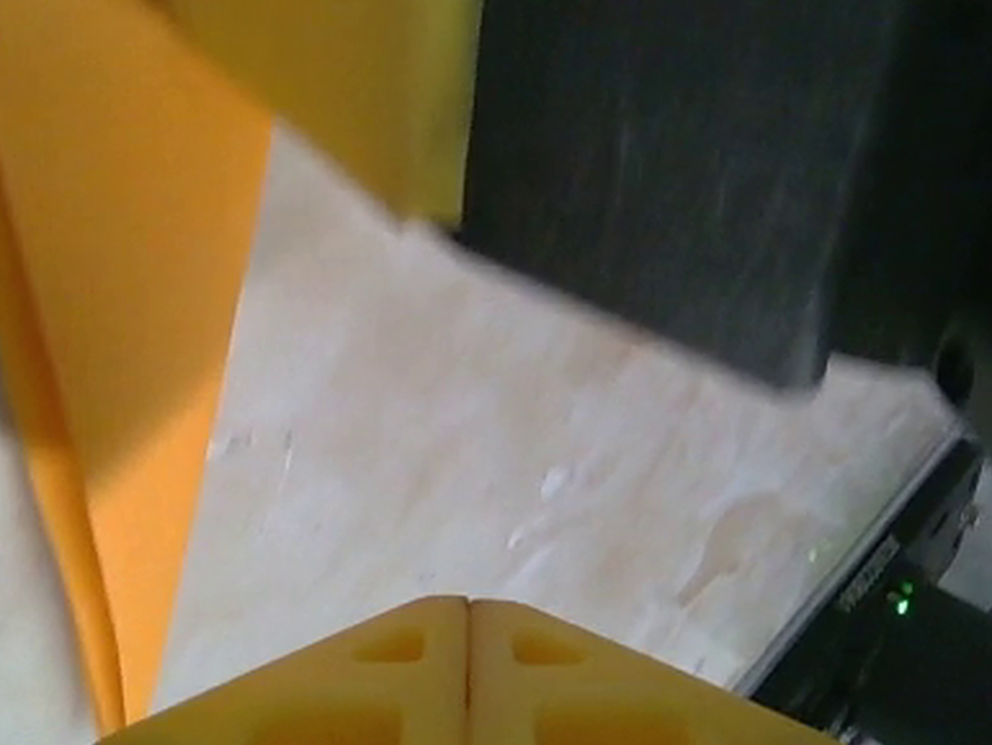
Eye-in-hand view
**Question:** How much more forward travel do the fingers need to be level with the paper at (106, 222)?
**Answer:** 2.3 cm.

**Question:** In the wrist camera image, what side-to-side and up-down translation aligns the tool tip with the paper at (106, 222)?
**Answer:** Left 3.6 cm / up 3.3 cm.

